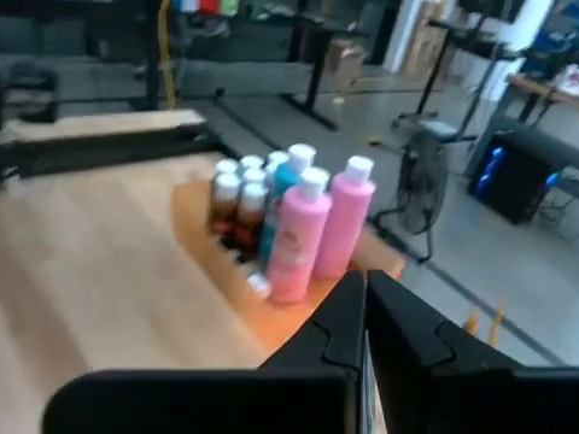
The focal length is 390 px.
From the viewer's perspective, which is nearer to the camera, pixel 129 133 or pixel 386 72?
pixel 129 133

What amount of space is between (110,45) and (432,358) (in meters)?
3.793

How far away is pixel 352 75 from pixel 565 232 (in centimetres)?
279.8

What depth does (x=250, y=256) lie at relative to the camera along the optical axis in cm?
48.5

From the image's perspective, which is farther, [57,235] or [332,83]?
[332,83]

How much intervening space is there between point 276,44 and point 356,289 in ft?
14.738

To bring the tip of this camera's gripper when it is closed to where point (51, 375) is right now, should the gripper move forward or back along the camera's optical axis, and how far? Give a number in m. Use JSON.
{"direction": "forward", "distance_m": 0.245}

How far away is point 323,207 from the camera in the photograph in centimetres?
39.5

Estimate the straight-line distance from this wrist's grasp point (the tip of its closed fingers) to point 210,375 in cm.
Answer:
7.8

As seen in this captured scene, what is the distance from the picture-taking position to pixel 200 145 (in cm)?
71.3

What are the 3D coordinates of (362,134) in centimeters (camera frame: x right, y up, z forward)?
(61.9, 69.4, 323.6)

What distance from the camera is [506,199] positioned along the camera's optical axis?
8.277ft

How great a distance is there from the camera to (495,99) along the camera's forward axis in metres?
3.241

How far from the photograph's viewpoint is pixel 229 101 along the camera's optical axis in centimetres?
319.2

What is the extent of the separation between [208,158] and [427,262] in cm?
157.6

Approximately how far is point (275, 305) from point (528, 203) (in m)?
2.517

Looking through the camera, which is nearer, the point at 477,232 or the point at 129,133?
the point at 129,133

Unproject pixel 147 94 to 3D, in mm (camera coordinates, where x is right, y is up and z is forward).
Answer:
(-863, 754, 2504)

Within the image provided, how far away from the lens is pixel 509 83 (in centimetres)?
261.0

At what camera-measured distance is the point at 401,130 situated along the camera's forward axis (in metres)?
3.495

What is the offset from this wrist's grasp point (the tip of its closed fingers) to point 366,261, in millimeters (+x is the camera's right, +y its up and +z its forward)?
(78, -39, 394)

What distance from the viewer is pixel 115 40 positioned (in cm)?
325.3

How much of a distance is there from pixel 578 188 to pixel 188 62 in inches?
131.86

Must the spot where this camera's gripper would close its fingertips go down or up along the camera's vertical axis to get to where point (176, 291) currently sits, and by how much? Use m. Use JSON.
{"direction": "down", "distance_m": 0.065}

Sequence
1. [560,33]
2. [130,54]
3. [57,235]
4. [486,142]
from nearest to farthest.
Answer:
[57,235]
[486,142]
[130,54]
[560,33]

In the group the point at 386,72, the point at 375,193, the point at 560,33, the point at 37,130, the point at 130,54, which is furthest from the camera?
the point at 386,72

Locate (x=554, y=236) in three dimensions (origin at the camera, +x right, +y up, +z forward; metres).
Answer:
(1.808, -0.137, 2.474)
